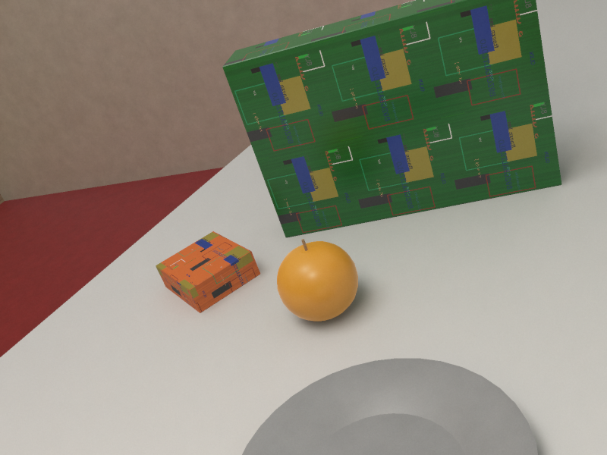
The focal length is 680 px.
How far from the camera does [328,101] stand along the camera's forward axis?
636mm

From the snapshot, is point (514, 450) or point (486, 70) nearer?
point (514, 450)

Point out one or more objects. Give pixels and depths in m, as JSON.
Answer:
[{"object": "box", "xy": [208, 271], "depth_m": 0.651}]

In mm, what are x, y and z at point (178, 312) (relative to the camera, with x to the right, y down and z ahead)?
(-122, 83, 659)

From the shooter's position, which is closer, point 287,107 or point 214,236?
point 287,107

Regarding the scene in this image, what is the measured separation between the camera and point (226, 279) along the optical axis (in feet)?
2.138

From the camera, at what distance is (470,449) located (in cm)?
40.8

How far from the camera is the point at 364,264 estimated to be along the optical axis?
63.1cm

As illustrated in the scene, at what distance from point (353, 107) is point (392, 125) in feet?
0.133

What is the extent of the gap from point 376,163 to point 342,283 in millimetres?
165

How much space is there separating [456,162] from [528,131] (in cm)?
7.1

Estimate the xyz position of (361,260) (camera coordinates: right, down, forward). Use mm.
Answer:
(55, 31, 639)

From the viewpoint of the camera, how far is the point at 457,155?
645mm

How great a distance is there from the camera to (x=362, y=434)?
0.446 m

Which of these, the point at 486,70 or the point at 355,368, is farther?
the point at 486,70

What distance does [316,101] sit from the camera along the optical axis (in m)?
0.638

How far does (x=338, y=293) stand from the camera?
0.542 m

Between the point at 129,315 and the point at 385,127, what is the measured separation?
31.6cm
